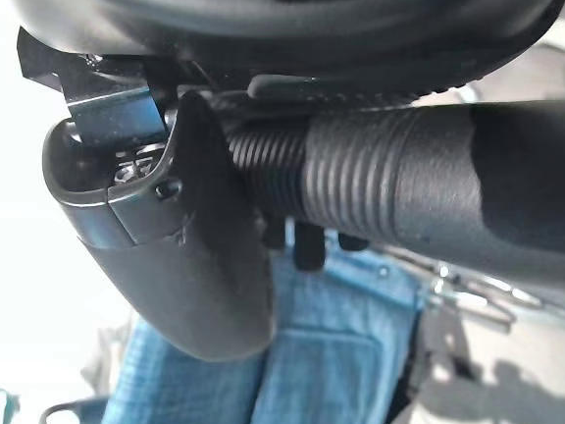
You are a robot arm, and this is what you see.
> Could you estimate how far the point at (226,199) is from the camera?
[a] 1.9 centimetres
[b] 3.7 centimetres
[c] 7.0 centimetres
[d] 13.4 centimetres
c
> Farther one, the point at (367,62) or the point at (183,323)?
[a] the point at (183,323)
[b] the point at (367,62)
a
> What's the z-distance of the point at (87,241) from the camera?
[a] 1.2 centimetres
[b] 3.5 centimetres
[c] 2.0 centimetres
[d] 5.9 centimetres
d
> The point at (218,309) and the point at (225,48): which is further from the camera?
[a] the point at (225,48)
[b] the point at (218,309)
b
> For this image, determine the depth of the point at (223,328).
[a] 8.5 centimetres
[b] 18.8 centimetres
a
